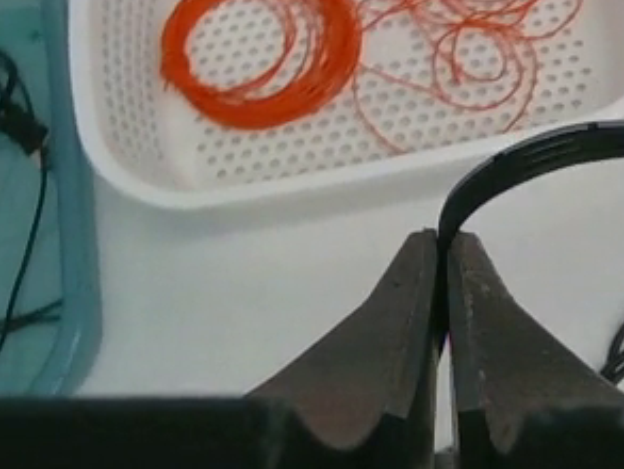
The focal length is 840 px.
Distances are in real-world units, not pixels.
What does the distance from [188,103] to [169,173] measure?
5.5cm

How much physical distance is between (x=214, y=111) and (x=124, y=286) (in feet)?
0.416

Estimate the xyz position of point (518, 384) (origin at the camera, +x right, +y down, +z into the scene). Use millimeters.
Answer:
(20, 14, 80)

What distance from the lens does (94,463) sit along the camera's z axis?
35 mm

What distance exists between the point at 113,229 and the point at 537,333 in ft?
1.675

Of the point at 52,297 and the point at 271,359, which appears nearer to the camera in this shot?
the point at 271,359

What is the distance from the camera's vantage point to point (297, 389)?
0.083m

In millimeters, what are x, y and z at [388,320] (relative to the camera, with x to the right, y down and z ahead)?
(9, 10, 101)

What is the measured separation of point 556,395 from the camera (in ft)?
0.256

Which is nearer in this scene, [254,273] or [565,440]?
[565,440]

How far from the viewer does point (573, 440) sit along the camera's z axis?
32mm

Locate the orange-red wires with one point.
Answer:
(480,3)

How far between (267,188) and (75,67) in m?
0.145

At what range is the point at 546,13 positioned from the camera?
0.546 m

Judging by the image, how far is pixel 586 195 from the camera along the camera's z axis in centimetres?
51.3

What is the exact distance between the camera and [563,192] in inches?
20.33

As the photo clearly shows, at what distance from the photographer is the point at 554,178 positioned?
0.519 metres

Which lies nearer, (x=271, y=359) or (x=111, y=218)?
(x=271, y=359)
